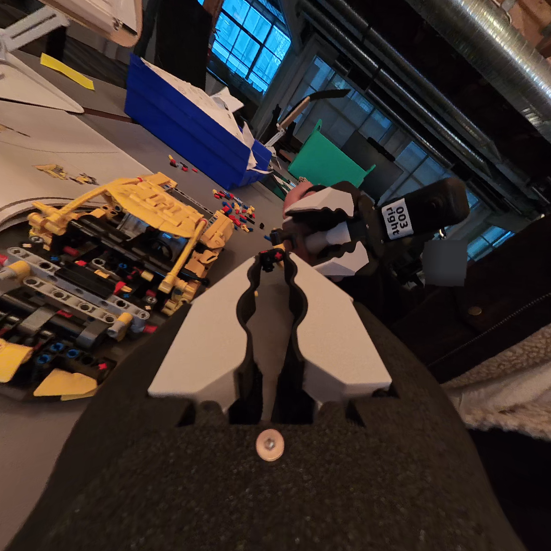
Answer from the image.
Okay, how far behind the spot at pixel (327, 369) does the spot at pixel (466, 29) sit? -> The depth gap between the spot at pixel (327, 369) and the farther spot at pixel (466, 29) is 242 centimeters.
Need to know how much deeper the spot at pixel (451, 148) is than the spot at pixel (532, 51). -> The difference in camera distance, the spot at pixel (451, 148) minus the spot at pixel (532, 51), is 258 centimeters.
the depth at the spot at pixel (441, 382)? -> The spot at pixel (441, 382) appears at a camera distance of 31 centimeters.
what's the gap in depth from the spot at pixel (307, 283) to the spot at pixel (326, 161) -> The spot at pixel (326, 161) sits deeper in the scene than the spot at pixel (307, 283), by 123 centimeters.
